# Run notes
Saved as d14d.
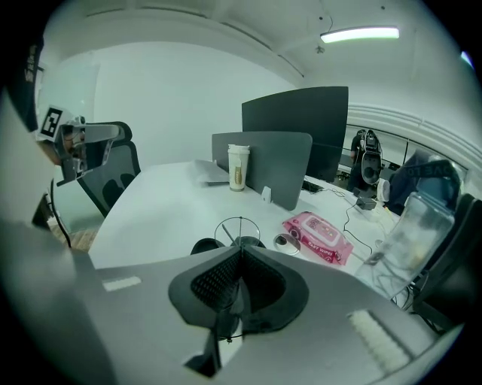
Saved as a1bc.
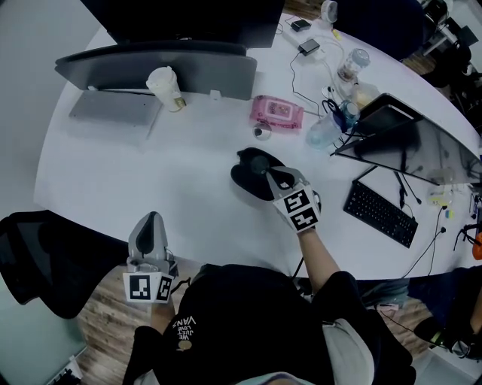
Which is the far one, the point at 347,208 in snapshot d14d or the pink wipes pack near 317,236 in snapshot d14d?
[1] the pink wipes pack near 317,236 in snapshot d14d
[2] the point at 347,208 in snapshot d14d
2
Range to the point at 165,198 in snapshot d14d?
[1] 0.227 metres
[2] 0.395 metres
2
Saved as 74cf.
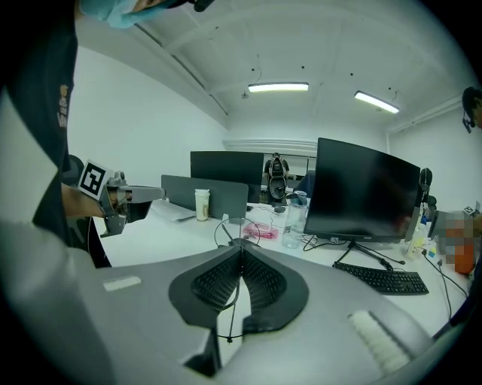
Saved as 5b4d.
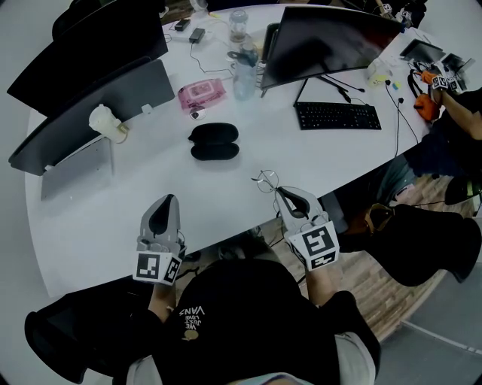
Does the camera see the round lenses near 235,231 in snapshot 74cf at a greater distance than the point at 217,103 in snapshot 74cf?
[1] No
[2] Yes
1
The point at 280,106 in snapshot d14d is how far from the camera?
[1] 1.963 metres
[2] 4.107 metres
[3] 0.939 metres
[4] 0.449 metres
4
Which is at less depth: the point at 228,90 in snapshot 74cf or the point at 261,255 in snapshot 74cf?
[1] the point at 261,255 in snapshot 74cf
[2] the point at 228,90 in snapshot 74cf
1
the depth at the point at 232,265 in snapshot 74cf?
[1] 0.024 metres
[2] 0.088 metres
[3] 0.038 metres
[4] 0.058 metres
2
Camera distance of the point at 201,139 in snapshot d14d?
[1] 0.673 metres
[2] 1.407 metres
2
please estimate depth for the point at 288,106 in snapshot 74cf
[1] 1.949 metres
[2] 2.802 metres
2
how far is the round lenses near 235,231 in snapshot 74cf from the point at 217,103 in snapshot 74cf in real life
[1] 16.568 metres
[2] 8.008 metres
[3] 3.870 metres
3
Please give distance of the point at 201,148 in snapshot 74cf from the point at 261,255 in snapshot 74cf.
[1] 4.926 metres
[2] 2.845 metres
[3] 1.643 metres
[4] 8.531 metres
2
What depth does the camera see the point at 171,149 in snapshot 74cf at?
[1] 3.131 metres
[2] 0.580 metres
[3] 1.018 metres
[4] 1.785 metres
4
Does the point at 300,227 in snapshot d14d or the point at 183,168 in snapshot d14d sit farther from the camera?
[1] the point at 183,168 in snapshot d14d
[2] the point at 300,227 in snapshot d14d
1
